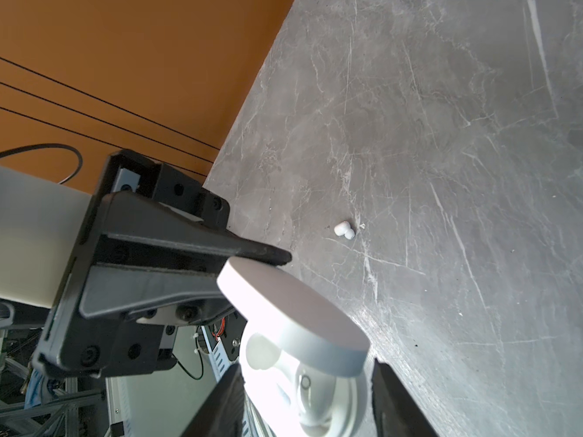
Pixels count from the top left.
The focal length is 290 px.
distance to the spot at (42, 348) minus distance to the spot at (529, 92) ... -12.8cm
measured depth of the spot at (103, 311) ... 12.0cm
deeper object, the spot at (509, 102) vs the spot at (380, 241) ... the spot at (380, 241)
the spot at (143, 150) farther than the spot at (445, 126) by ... 33.9cm
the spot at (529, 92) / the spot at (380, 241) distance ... 19.4cm
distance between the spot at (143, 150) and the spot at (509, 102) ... 64.6cm
